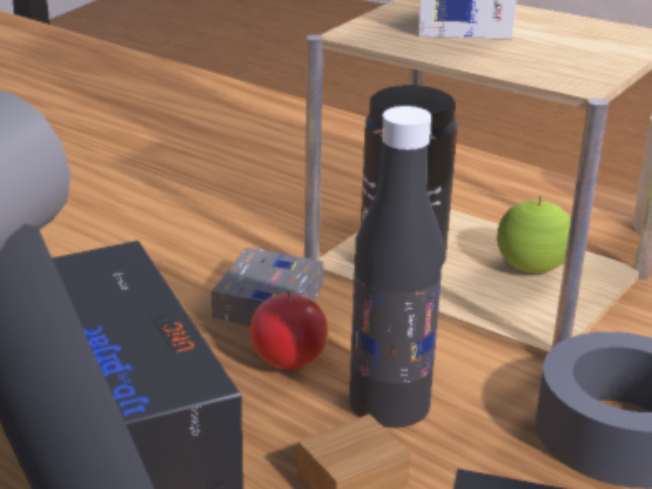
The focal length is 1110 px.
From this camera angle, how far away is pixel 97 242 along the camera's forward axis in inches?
41.03

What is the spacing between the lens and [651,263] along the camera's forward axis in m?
1.000

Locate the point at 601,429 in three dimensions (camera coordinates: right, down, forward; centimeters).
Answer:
(17.9, 12.2, 75.4)

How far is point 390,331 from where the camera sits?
0.773 m

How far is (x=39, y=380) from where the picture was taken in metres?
0.361

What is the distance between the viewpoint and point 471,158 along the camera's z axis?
1217 millimetres

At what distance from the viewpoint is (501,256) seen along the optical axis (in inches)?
40.14

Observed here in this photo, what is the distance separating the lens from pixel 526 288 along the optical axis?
97.3 cm

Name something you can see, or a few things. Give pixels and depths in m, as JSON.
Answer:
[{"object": "box", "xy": [263, 283], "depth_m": 0.931}]

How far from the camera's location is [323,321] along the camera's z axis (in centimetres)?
85.8
